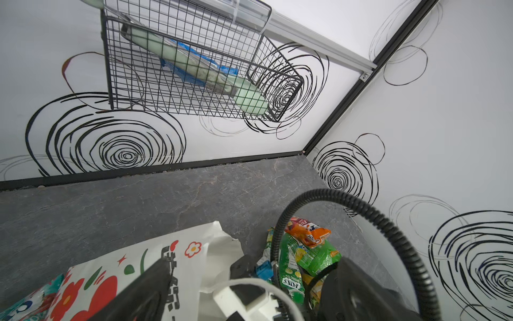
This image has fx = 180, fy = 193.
| end effector to the orange packet at (312, 235) axial (m) | 0.288 |
| the orange packet at (312, 235) horizontal side vs hand | right |
